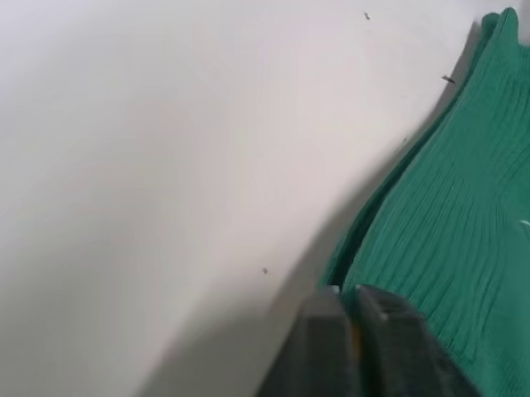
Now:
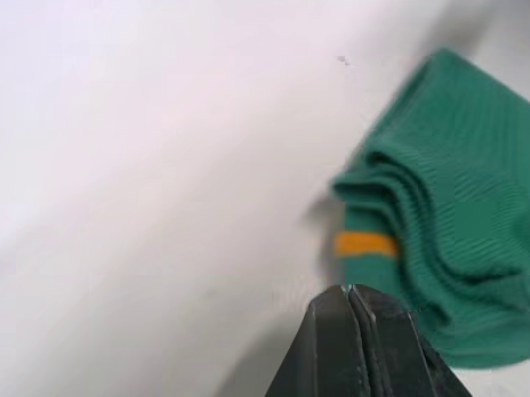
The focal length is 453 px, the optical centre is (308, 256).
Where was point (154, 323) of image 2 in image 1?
[200, 314]
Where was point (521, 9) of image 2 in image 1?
out of view
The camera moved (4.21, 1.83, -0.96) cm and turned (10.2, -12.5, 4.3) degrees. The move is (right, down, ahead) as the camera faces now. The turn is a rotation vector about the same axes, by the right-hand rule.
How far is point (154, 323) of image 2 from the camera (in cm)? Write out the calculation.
Same point in image 1: (200, 314)
Lens distortion: small
Corrected for the turn = (200, 314) rotated by (-10.2, 12.5, -4.3) degrees = (306, 401)
Parallax in x = 306 - 154 = 152 px
Pixels from centre = 306 - 308 = -2 px
Depth = (focal length * move right - pixels from centre * move ahead) / parallax = (453 * 4.21 - (-2) * (-0.96)) / 152 = (1907.13 - 1.92) / 152 = 1905.21 / 152 = 12.5 cm
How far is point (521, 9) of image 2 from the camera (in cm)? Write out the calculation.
Same point in image 1: out of view, so can't triangulate
Estimated depth ≈ 26.4 cm
